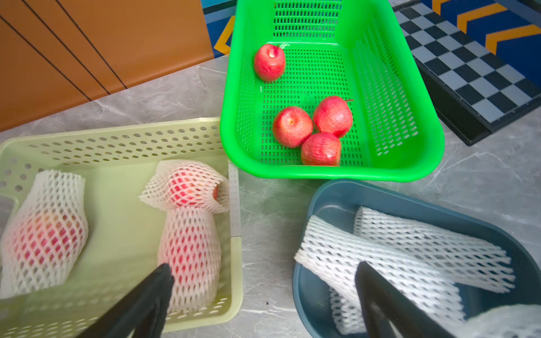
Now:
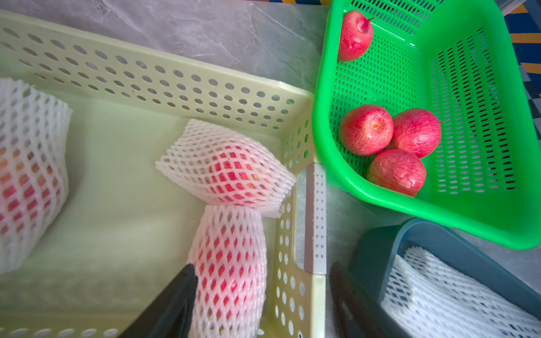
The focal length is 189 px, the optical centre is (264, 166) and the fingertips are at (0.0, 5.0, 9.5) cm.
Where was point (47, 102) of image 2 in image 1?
[68, 178]
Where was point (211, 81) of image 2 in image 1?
[158, 132]
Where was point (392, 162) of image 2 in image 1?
[309, 145]
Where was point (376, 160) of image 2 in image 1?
[302, 147]
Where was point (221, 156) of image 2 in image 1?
[171, 178]
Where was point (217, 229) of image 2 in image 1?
[170, 225]
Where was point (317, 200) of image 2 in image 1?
[231, 187]
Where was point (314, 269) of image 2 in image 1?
[231, 234]
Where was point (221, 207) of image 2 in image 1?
[172, 211]
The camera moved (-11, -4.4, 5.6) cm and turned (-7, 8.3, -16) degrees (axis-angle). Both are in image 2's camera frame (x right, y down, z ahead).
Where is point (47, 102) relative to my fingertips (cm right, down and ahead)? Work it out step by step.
Same point in image 1: (68, 178)
Lens distortion: small
Corrected for the turn = (68, 178) rotated by (7, -8.3, 16) degrees = (5, 85)
Shift in x = 5 − 47 = -42 px
Pixels from centre = 5 − 264 = -259 px
Depth = (focal length × move right − pixels from centre × move ahead) / shift = (189 × (-11) − (-259) × 5.6) / (-42) = (-2079 − (-1450.4)) / (-42) = -628.6 / (-42) = 15.0 cm
Right of the camera ≈ -17.2 cm
Down from the camera ≈ -4.7 cm
From the fingertips = (right, down, depth) − fingertips = (-17.2, -4.7, 15.0) − (0.0, 5.0, 9.5) = (-17.2, -9.7, 5.5) cm
If I closed now, would that point be between the fingertips? no
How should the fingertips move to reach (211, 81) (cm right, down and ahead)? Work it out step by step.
Same point in image 1: (158, 132)
Lens distortion: small
Corrected for the turn = (158, 132) rotated by (7, -8.3, 16) degrees = (133, 67)
Shift in x = 133 − 211 = -78 px
Pixels from centre = 133 − 264 = -131 px
Depth = (focal length × move right − pixels from centre × move ahead) / shift = (189 × (-11) − (-131) × 5.6) / (-78) = (-2079 − (-733.6)) / (-78) = -1345.4 / (-78) = 17.2 cm
Right of the camera ≈ -4.9 cm
Down from the camera ≈ -7.3 cm
From the fingertips = (right, down, depth) − fingertips = (-4.9, -7.3, 17.2) − (0.0, 5.0, 9.5) = (-4.9, -12.3, 7.7) cm
If I closed now, would that point be between the fingertips? no
